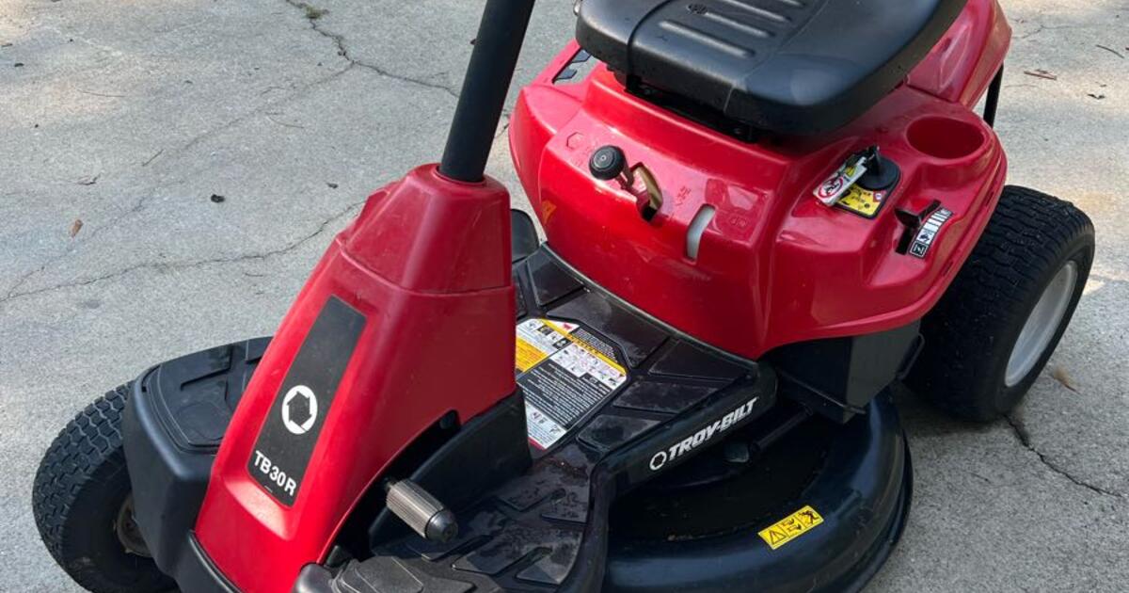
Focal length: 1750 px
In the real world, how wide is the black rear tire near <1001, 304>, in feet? It measures about 0.6 feet.
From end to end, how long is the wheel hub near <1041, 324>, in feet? About 0.7 feet.
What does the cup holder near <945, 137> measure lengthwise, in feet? About 0.4 feet, I think.
